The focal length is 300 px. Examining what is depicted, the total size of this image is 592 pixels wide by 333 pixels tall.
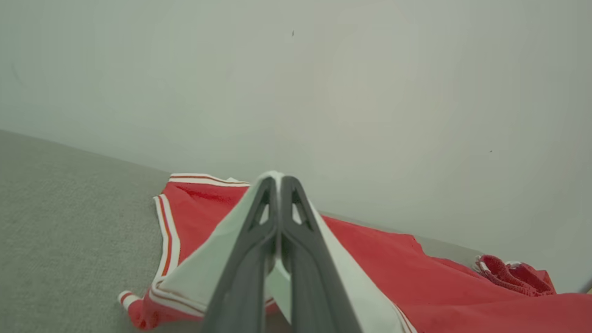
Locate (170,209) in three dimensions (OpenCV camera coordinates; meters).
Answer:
(-0.137, 0.047, 0.317)

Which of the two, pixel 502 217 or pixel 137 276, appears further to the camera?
pixel 502 217

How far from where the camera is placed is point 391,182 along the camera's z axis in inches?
27.53

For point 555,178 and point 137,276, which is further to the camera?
point 555,178

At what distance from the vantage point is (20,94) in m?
0.42

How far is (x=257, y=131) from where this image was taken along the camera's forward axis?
0.56 meters

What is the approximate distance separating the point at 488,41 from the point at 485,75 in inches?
2.77

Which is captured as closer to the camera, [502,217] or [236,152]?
[236,152]

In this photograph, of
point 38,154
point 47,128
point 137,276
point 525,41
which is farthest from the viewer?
point 525,41

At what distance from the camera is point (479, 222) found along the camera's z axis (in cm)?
83.0

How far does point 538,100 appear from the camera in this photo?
716 mm

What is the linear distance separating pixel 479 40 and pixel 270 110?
452 millimetres

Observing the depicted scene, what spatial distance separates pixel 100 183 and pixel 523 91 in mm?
849

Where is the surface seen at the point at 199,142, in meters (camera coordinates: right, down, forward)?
(-0.177, -0.045, 0.533)

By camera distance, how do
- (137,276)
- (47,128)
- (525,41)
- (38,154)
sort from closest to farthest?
1. (137,276)
2. (38,154)
3. (47,128)
4. (525,41)

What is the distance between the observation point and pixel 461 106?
26.29 inches

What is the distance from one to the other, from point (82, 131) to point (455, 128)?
2.446ft

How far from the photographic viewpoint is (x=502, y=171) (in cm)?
77.7

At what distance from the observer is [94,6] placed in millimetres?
406

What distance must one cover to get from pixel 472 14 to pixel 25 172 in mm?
760

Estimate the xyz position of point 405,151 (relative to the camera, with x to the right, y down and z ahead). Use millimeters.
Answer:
(239, -34, 676)

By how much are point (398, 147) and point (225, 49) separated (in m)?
0.41

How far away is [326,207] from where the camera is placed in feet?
2.22
